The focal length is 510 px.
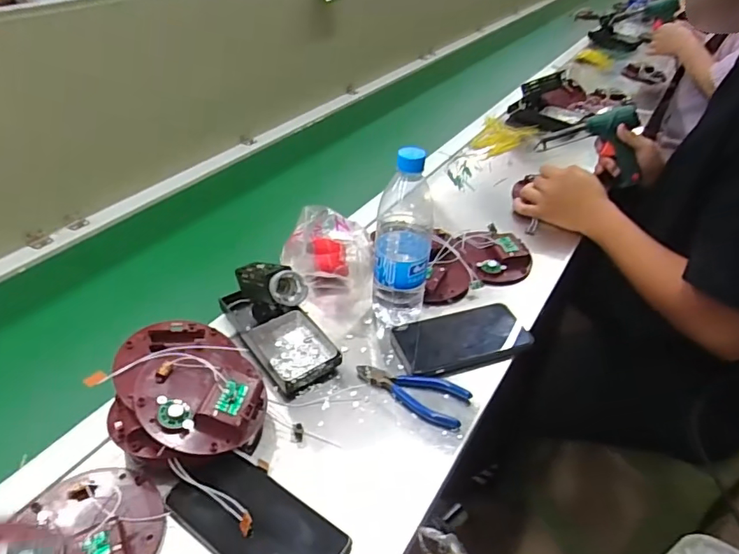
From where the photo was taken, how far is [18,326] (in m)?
0.611

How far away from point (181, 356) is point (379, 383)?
21.2cm

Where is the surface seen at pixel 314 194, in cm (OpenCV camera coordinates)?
(-11.3, -17.0, 104.4)

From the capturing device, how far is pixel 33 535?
0.966 feet

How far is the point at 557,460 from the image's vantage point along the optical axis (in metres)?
1.108

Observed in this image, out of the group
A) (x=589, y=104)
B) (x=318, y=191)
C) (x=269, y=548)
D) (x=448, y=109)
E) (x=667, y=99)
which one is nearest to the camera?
(x=269, y=548)

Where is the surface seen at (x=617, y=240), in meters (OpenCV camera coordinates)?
(0.352, -0.052, 0.723)

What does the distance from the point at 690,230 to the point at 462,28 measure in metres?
1.411

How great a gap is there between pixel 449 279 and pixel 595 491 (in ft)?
2.105

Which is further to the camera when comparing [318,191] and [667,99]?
[667,99]

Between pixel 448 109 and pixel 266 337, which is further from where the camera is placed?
pixel 448 109

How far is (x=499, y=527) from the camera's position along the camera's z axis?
1.123 metres

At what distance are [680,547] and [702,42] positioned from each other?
1.217m

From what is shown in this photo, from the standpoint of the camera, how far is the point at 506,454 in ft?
3.981

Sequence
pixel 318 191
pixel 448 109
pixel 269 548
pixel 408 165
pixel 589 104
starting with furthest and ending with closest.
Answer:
pixel 448 109 → pixel 589 104 → pixel 318 191 → pixel 408 165 → pixel 269 548

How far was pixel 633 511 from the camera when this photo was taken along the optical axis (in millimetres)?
941

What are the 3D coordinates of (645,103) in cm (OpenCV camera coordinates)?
(72.6, -45.6, 133.4)

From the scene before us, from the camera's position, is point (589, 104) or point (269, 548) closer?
point (269, 548)

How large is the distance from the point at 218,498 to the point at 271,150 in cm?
73.6

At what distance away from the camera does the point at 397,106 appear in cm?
131.9

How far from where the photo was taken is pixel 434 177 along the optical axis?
0.960 meters

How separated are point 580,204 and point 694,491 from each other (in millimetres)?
473

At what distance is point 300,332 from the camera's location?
2.015ft
